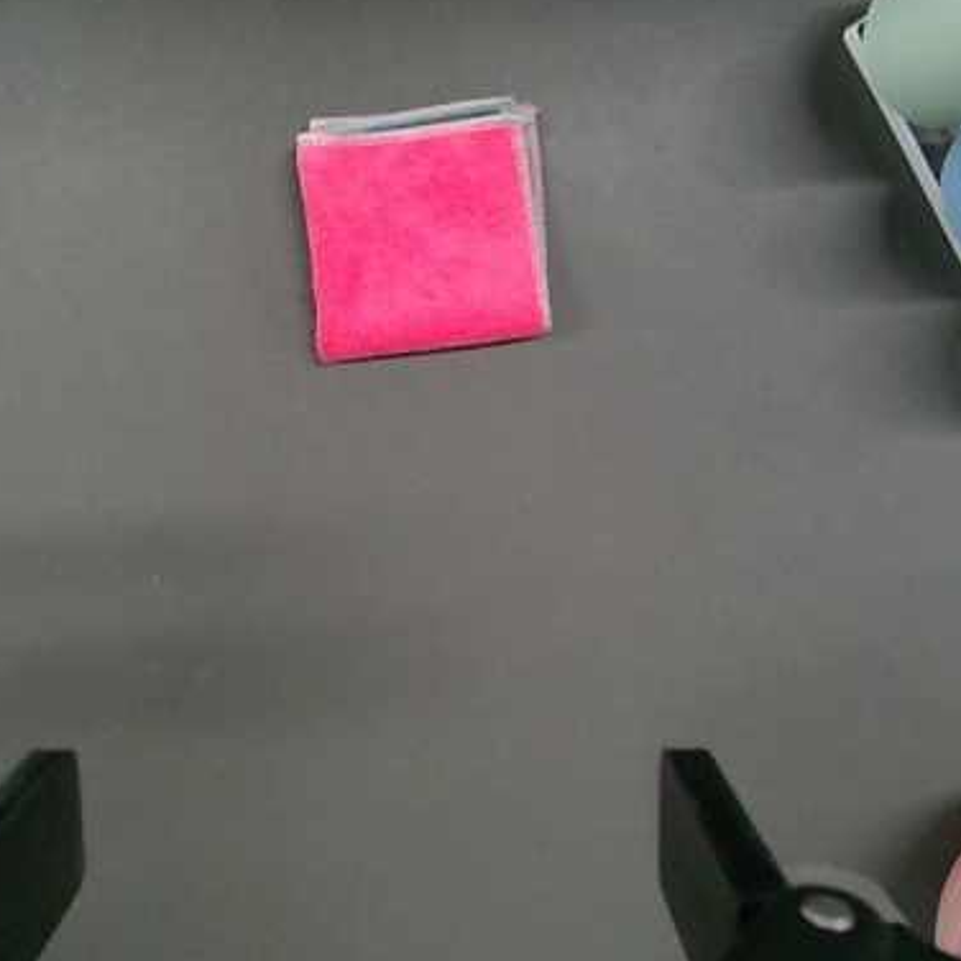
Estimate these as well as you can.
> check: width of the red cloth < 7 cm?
No
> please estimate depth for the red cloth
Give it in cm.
50.3
